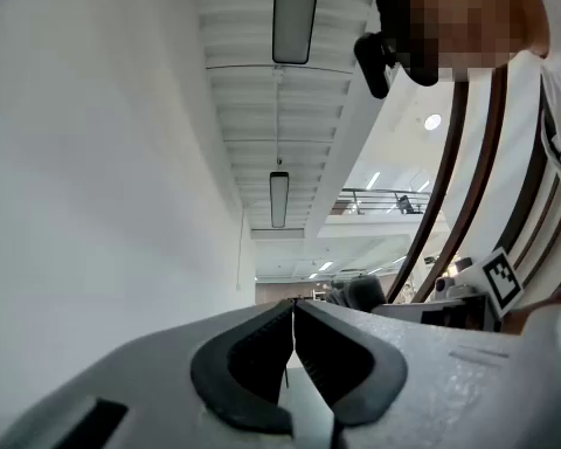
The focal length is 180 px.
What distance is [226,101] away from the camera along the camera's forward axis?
120.8 centimetres

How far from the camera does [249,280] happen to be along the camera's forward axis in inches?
129.00

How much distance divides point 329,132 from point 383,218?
3.114 m

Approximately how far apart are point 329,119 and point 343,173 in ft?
1.893

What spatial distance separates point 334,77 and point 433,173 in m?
5.339

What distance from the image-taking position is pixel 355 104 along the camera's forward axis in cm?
109.9

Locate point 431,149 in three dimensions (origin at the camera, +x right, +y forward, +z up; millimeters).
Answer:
(3946, 3458, 1957)

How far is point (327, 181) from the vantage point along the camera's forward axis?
6.584ft

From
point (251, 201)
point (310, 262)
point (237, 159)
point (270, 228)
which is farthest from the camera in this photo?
point (310, 262)

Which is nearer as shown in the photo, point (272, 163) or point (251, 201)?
point (272, 163)

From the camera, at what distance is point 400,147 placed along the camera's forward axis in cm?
357.7

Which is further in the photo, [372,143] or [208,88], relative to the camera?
[372,143]

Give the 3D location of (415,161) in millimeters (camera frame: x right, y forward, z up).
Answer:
(3723, 3930, 1716)

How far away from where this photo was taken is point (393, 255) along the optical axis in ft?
17.912

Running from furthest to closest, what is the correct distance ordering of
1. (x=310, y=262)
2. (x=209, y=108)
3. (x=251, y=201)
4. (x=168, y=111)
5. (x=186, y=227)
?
(x=310, y=262) → (x=251, y=201) → (x=209, y=108) → (x=186, y=227) → (x=168, y=111)

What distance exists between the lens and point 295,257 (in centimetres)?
515.5

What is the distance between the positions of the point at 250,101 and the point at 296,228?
271.1 centimetres

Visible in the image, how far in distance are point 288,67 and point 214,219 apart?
130.3cm

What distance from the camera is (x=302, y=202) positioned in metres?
2.668

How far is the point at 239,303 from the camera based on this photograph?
226.4 centimetres

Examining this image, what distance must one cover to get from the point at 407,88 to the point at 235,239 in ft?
13.226

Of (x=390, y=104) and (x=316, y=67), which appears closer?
(x=316, y=67)

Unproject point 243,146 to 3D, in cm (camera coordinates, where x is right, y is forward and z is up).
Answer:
(-37.6, 166.1, 77.5)
